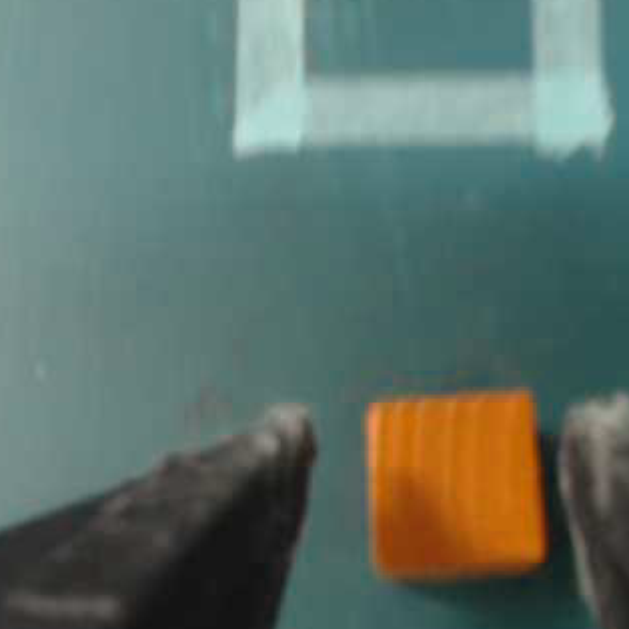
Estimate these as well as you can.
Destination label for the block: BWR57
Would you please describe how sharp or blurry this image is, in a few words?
Somewhat blurry and soft
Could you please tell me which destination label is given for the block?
The destination label given for the block is BWR57.
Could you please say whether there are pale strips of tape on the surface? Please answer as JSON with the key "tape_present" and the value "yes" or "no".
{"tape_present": "yes"}
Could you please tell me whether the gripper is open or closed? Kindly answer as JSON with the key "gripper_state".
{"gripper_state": "open"}
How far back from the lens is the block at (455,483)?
18.2 centimetres
